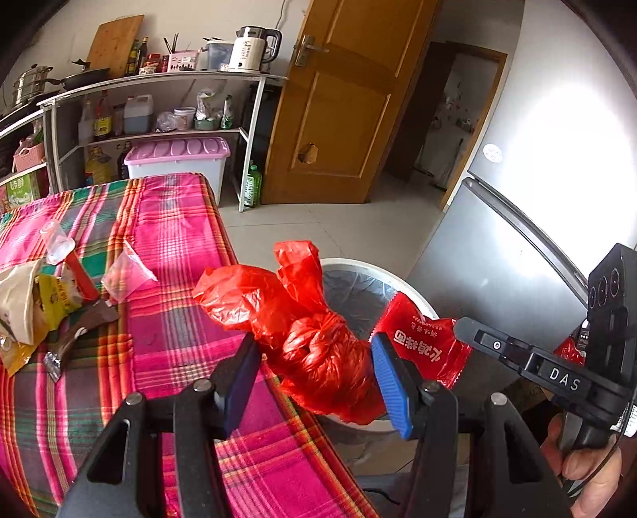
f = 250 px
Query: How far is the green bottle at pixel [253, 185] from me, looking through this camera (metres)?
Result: 1.20 meters
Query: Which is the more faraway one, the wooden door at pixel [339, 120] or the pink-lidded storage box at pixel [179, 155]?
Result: the wooden door
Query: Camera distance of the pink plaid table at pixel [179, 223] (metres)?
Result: 0.26 meters
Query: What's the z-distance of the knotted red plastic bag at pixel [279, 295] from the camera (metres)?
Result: 0.12 meters
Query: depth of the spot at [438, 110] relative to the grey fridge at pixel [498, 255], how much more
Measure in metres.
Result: 1.85 meters
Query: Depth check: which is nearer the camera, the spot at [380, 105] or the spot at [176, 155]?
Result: the spot at [176, 155]
